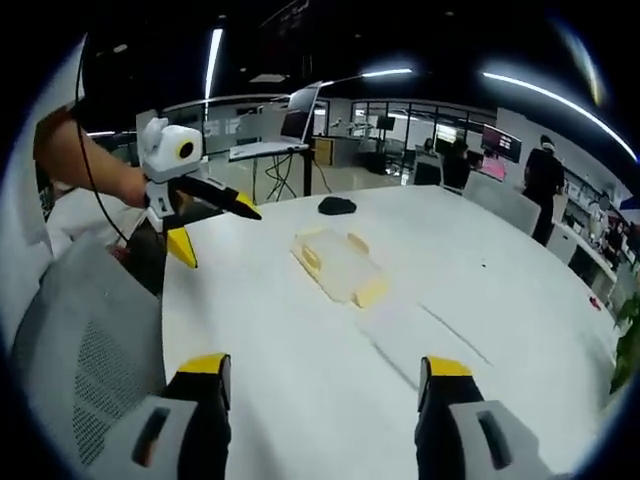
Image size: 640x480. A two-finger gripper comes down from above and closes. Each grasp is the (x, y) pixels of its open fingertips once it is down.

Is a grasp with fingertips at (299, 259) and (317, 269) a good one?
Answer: No

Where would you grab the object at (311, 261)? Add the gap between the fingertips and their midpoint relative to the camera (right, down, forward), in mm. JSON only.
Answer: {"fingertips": [[299, 252], [325, 281]], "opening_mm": 86, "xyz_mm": [-16, 17, 338]}

